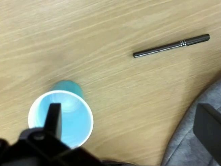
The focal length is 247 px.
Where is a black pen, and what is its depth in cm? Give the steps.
Position in the image: (170, 45)
Endpoints: (133, 56), (209, 36)
Size in pixels = sqrt((209 - 133)^2 + (56 - 36)^2) = 79 px
Actual size ≈ 13.7 cm
Distance from the camera = focal length * actual size / size in pixels = 247 * 13.7 / 79 = 42.8 cm
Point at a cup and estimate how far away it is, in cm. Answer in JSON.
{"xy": [77, 119], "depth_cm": 42.7}
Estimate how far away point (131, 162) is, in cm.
52.2
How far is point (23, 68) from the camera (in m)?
0.460
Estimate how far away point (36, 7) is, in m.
0.427
